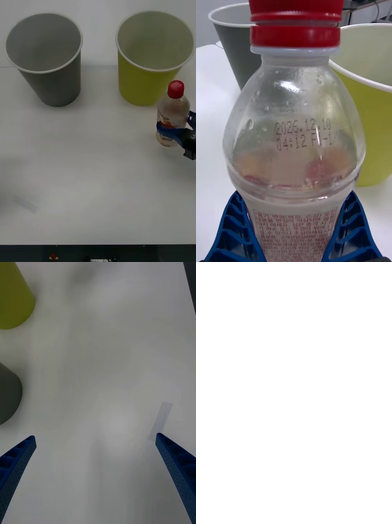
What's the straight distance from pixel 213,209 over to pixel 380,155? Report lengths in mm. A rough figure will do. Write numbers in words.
two hundred eighty-six millimetres

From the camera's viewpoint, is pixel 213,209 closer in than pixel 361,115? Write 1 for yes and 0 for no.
0

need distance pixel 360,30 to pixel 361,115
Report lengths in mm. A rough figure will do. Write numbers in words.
one hundred fifty-six millimetres

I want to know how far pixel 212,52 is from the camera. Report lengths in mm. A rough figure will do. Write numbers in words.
seven hundred fifty-five millimetres

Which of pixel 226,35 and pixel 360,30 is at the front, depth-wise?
pixel 360,30

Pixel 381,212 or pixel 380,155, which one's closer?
pixel 380,155

